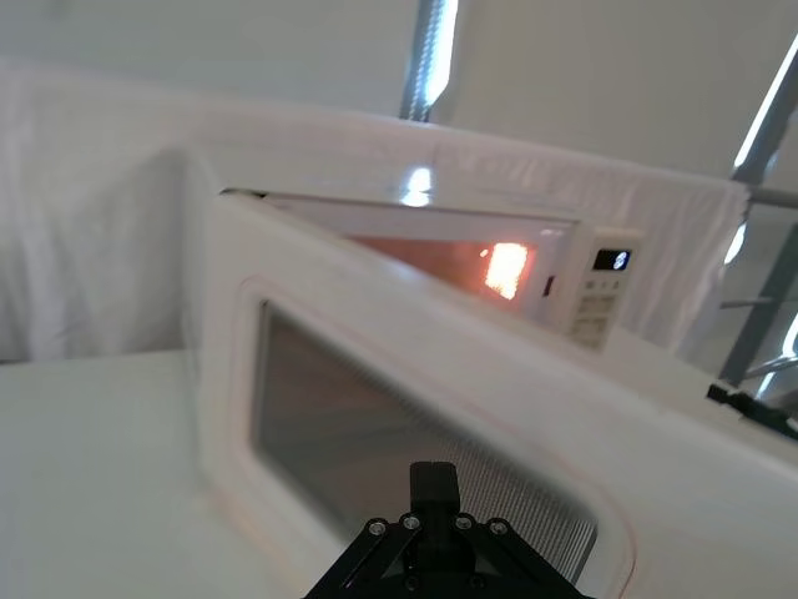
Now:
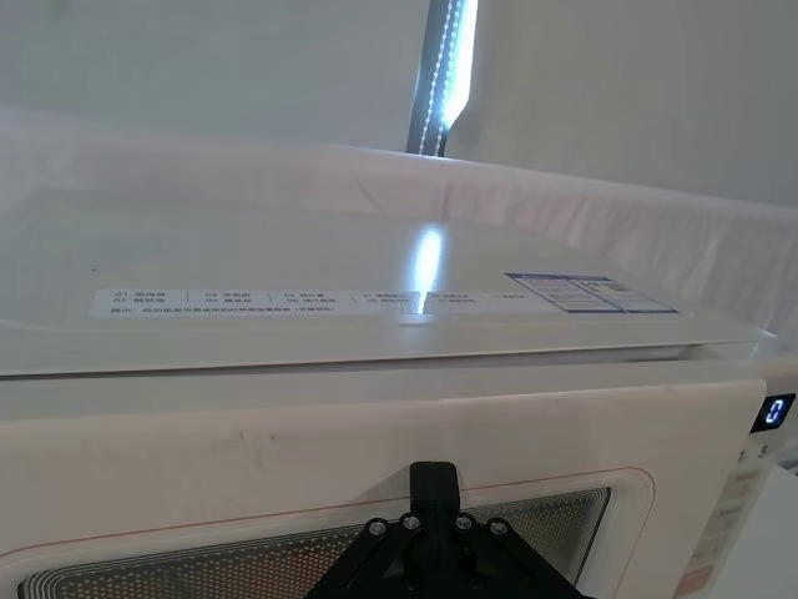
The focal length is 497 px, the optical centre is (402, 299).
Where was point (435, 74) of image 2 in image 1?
[422, 62]
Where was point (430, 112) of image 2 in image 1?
[418, 91]
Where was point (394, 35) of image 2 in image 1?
[391, 32]
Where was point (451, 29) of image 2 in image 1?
[434, 28]
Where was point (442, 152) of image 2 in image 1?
[426, 121]
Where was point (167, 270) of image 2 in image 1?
[307, 174]
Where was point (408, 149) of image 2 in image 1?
[401, 117]
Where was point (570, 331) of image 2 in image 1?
[512, 209]
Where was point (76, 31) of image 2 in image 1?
[166, 27]
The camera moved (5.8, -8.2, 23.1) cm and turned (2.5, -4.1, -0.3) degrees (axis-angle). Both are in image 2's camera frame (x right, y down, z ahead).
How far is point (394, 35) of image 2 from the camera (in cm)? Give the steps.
In image 1: (391, 32)
Lens distortion: small
Corrected for the turn = (391, 32) rotated by (-2.5, 4.1, 0.3) degrees = (428, 59)
Parallax in x = 428 − 394 = 34 px
Pixels from centre = 428 − 402 = 26 px
Depth = (focal length × move right − pixels from centre × move ahead) ÷ parallax = (497 × 5.8 − 26 × 23.1) ÷ 34 = (2882.6 − 600.6) ÷ 34 = 2282 ÷ 34 = 67.1 cm
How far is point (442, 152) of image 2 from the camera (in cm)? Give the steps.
In image 1: (426, 121)
Lens distortion: small
Corrected for the turn = (426, 121) rotated by (-2.5, 4.1, 0.3) degrees = (462, 144)
Parallax in x = 462 − 442 = 20 px
Pixels from centre = 462 − 402 = 60 px
Depth = (focal length × move right − pixels from centre × move ahead) ÷ parallax = (497 × 5.8 − 60 × 23.1) ÷ 20 = (2882.6 − 1386) ÷ 20 = 1496.6 ÷ 20 = 74.8 cm
